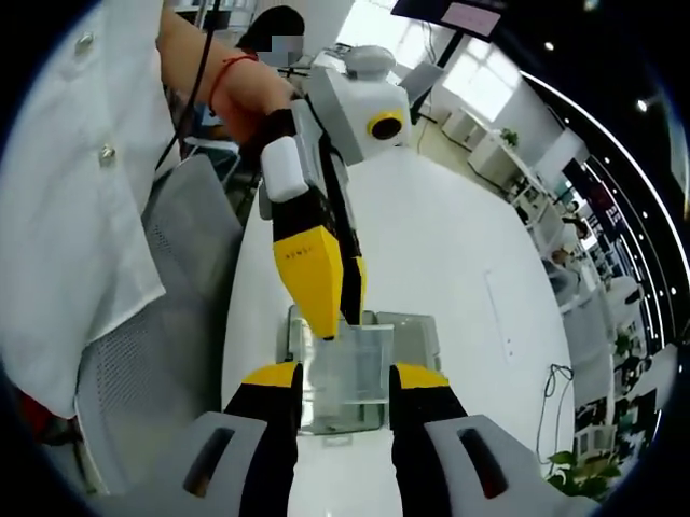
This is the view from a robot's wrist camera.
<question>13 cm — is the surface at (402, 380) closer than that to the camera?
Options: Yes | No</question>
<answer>Yes</answer>
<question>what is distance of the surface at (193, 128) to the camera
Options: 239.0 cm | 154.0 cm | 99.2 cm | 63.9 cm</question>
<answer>63.9 cm</answer>
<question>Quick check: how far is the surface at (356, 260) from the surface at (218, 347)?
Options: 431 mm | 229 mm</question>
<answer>229 mm</answer>
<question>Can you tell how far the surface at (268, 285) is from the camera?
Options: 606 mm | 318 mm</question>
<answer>318 mm</answer>
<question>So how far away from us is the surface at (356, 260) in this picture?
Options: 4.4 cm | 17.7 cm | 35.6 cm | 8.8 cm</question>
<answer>17.7 cm</answer>
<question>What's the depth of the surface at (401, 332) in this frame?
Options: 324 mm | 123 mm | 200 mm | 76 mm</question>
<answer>324 mm</answer>
